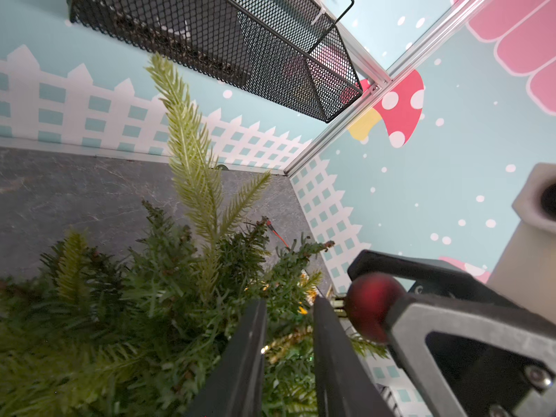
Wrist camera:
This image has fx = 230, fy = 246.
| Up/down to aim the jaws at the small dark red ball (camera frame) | Up. |
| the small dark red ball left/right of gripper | Right. |
